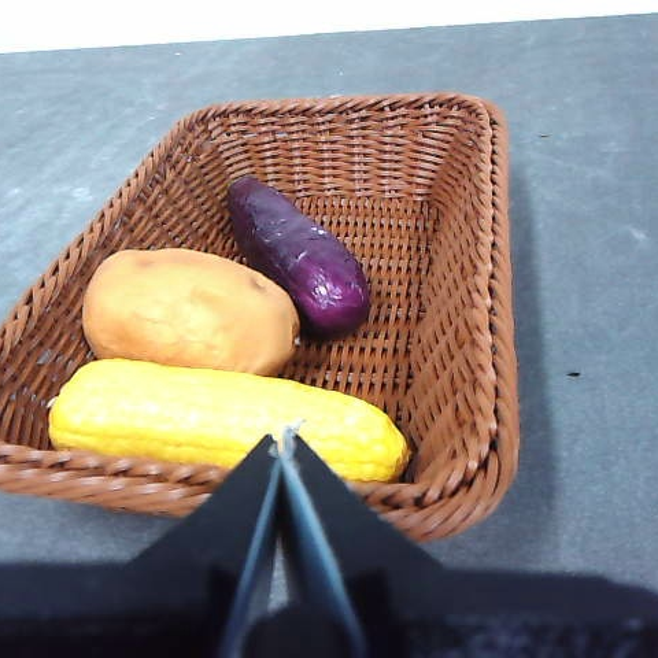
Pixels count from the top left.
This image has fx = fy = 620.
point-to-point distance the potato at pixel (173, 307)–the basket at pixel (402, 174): 20.2 cm
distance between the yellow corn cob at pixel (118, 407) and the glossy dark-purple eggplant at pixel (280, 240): 11.5 cm
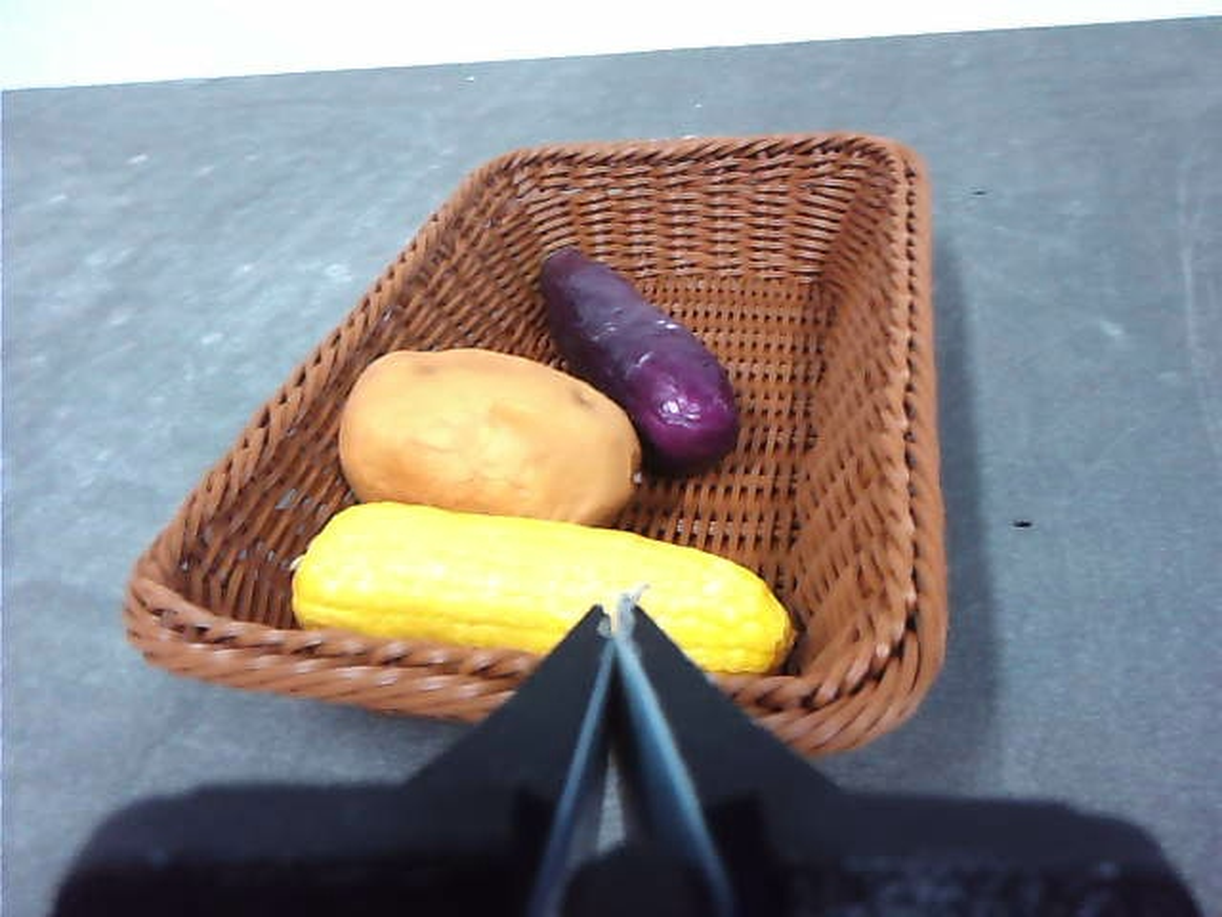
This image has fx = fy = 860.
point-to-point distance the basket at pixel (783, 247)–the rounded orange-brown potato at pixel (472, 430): 20.1 cm
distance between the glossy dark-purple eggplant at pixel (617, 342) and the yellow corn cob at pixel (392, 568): 11.1 cm
